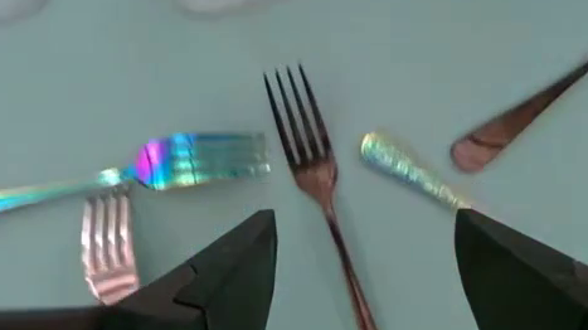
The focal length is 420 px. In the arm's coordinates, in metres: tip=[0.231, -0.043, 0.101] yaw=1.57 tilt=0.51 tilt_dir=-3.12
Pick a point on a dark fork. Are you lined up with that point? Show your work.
Dark fork: pixel (329, 194)
Where the gripper would land: (353, 234)
Offset right in the picture ≈ -0.013 m
Offset up in the picture ≈ 0.021 m
Picture right, in the arm's axes = (cos(yaw), sin(yaw)) = (cos(1.57), sin(1.57)) = (0.001, 1.000)
Picture up, in the arm's axes = (-sin(yaw), cos(yaw)) = (-1.000, 0.001)
Move = offset right * picture right + offset up * picture up = -0.013 * (0.001, 1.000) + 0.021 * (-1.000, 0.001) = (-0.021, -0.013) m
New position = tip + move = (0.231, -0.043) + (-0.021, -0.013) = (0.210, -0.056) m
Length of the move = sqrt((-0.021)^2 + (-0.013)^2) = 0.025 m
Lined up (within 0.02 m)? 0.025 >= 0.02, so no
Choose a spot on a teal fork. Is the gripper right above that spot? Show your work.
Teal fork: pixel (103, 182)
Where the gripper would land: (353, 234)
Offset right in the picture ≈ -0.129 m
Offset up in the picture ≈ 0.026 m
Picture right, in the arm's axes = (cos(yaw), sin(yaw)) = (cos(1.57), sin(1.57)) = (0.001, 1.000)
Picture up, in the arm's axes = (-sin(yaw), cos(yaw)) = (-1.000, 0.001)
Move = offset right * picture right + offset up * picture up = -0.129 * (0.001, 1.000) + 0.026 * (-1.000, 0.001) = (-0.026, -0.129) m
New position = tip + move = (0.231, -0.043) + (-0.026, -0.129) = (0.205, -0.172) m
Length of the move = sqrt((-0.026)^2 + (-0.129)^2) = 0.132 m
Lined up (within 0.02 m)? 0.132 >= 0.02, so no
